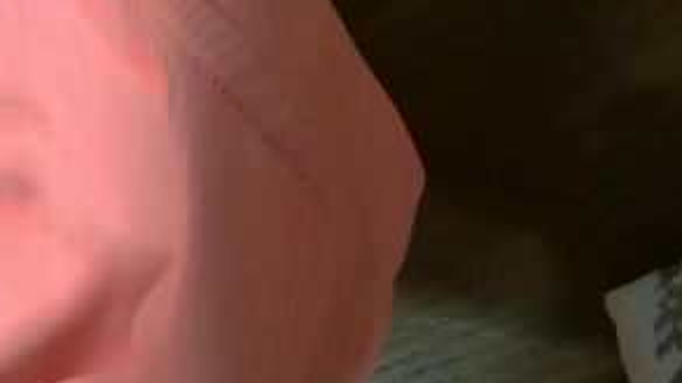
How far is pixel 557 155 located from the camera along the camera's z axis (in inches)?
5.27

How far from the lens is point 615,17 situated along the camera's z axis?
0.131 meters

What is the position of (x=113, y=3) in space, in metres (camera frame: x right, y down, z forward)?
(-0.042, -0.035, 0.136)

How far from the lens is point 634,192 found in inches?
5.22

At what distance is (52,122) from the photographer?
0.142 m

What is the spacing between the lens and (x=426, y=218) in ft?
0.452

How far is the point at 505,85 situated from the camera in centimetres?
13.4

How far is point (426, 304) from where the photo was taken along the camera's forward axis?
0.455 ft

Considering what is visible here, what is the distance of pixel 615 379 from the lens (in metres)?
0.135

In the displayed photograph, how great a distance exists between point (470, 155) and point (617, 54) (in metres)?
0.028

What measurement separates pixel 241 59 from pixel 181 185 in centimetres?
2.5

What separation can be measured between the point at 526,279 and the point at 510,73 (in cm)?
3.5

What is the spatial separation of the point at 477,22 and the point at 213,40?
0.149ft

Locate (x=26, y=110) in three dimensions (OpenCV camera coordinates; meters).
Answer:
(-0.062, -0.016, 0.143)

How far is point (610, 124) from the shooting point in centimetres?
13.2

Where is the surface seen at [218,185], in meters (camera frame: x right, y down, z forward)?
(-0.021, -0.001, 0.130)

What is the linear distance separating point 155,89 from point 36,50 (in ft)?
0.089

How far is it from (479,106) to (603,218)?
2.8 cm
